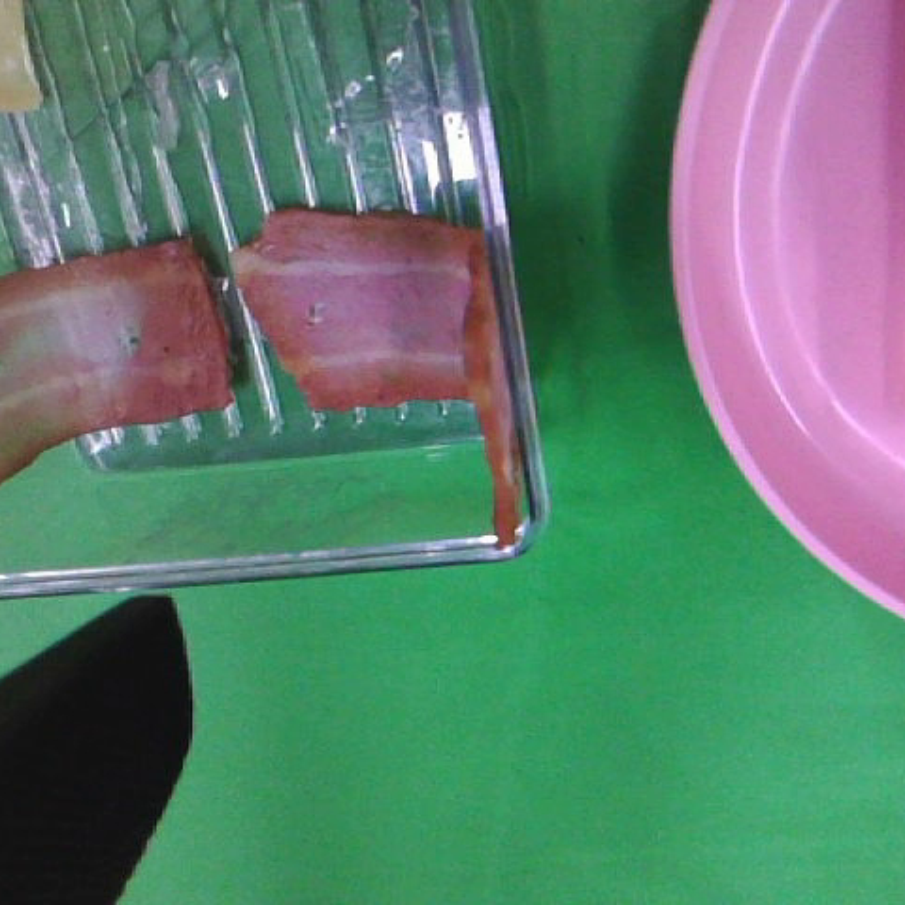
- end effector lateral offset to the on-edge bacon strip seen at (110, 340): 4.2 in left
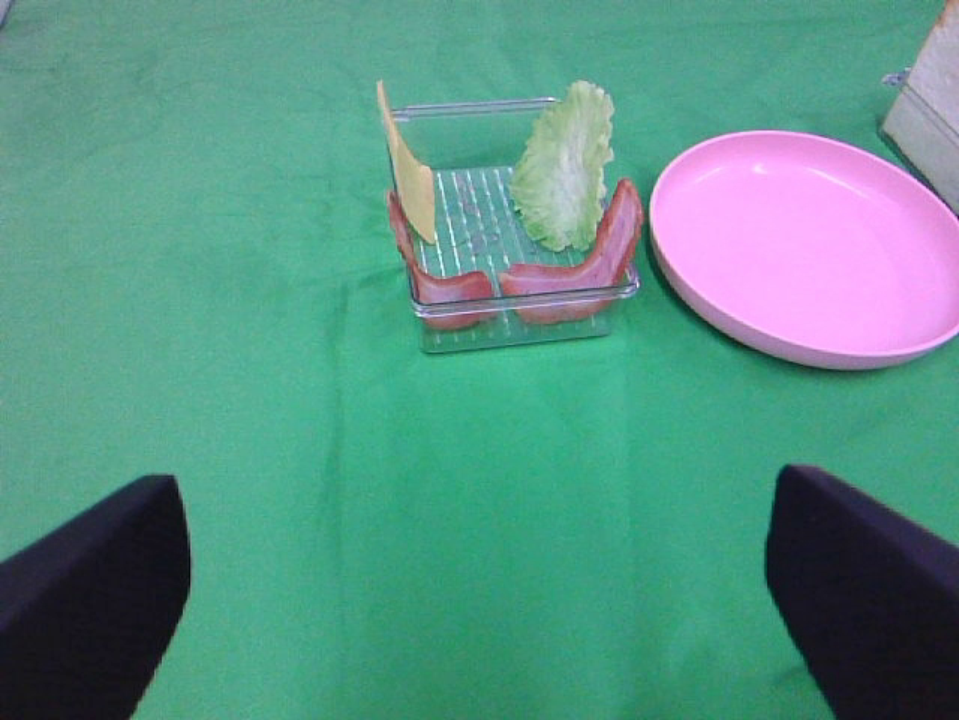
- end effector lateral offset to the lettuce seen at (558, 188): 2.4 in right
